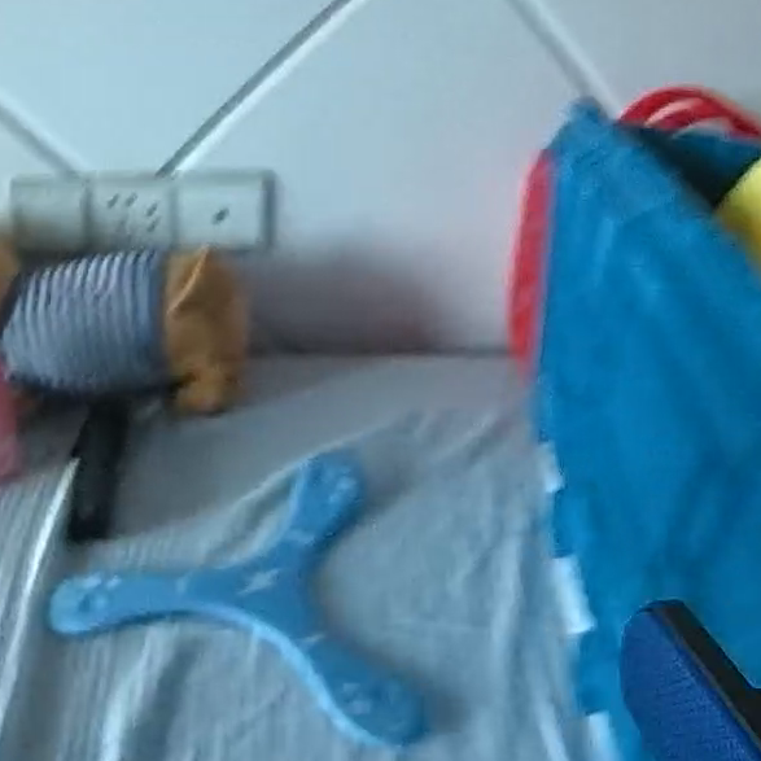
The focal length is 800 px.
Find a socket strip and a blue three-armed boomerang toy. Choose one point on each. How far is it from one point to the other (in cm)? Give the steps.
Socket strip: at (143, 213), depth ≈ 74.9 cm
Blue three-armed boomerang toy: at (259, 602), depth ≈ 51.0 cm
Gap in the image plane ≈ 32.5 cm
Depth gap = 74.9 - 51.0 = 23.9 cm
Straight-line distance = sqrt(gap in the image plane^2 + depth gap^2) = sqrt(32.5^2 + 23.9^2) = 40.3 cm
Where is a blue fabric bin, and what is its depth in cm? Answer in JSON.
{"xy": [700, 446], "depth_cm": 25.6}
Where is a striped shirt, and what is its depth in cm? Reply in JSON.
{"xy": [92, 322], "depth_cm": 65.5}
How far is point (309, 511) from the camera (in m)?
0.586
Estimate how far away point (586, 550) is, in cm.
38.8
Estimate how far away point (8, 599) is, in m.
0.513
